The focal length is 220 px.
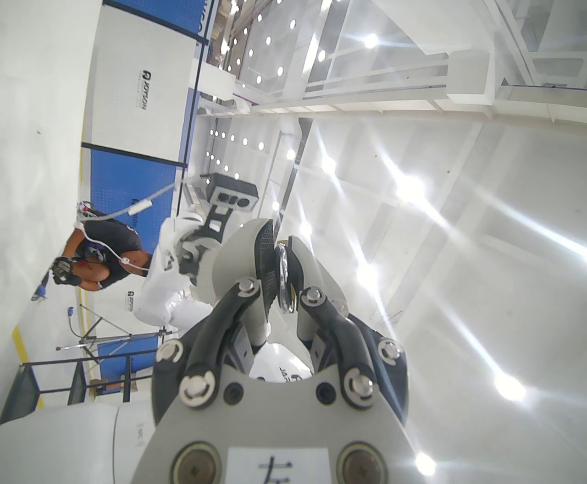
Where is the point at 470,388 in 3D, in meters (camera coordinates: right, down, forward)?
(2.135, 1.690, 2.351)

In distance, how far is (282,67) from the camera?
5.309 meters

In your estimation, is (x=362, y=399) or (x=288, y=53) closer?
(x=362, y=399)

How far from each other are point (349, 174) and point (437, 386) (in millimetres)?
3722

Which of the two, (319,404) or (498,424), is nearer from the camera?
(319,404)

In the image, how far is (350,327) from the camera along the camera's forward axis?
84 millimetres

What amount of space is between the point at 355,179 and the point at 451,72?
92.45 inches

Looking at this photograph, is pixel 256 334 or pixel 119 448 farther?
pixel 119 448

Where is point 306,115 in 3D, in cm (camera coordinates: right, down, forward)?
(48.6, -295.0, 505.5)

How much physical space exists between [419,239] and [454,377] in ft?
5.937

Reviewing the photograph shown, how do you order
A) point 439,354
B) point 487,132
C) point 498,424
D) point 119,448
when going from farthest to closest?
point 439,354 > point 487,132 > point 498,424 > point 119,448

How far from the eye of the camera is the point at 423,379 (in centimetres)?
297.8

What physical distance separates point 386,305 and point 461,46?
3.295 metres

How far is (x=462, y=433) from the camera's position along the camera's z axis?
7.633 feet

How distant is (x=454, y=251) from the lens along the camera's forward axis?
8.938 feet

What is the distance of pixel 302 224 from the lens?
210.92 inches

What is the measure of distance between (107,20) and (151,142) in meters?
0.953

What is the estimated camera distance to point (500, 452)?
1.892 m

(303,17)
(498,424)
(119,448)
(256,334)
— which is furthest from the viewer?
(303,17)

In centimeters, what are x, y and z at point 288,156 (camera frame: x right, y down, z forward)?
(7.7, -222.7, 565.6)

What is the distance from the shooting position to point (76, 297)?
2651 millimetres

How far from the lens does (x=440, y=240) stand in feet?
9.362

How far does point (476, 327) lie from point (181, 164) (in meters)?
3.821
